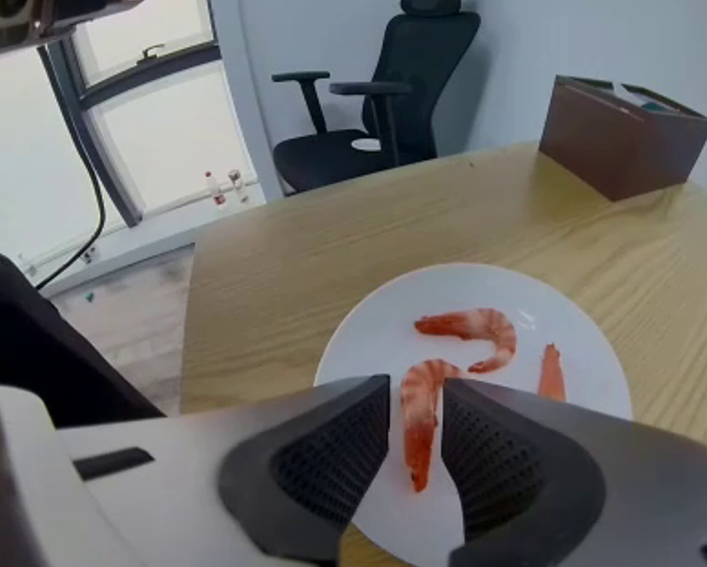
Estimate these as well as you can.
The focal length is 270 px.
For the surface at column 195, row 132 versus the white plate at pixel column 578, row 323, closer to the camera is the white plate at pixel column 578, row 323.
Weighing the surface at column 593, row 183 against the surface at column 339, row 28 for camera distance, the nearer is the surface at column 593, row 183.
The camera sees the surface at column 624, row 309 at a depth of 129 millimetres.
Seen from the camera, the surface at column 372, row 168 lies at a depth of 922 millimetres.
